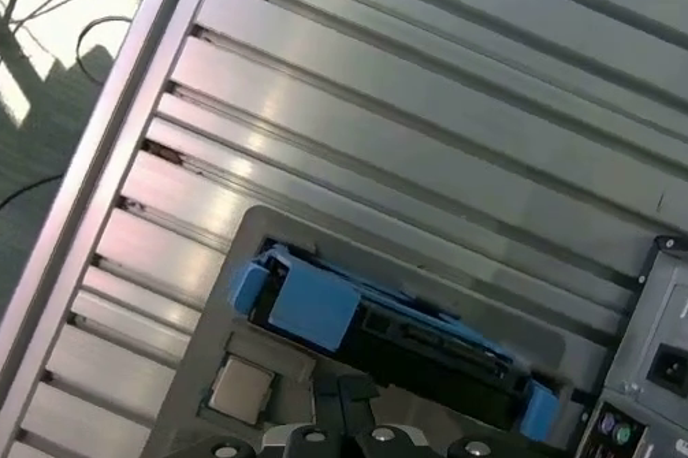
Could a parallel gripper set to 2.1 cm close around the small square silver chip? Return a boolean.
False
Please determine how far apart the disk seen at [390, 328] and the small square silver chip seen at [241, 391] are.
The real-world distance between the disk and the small square silver chip is approximately 16.6 cm.
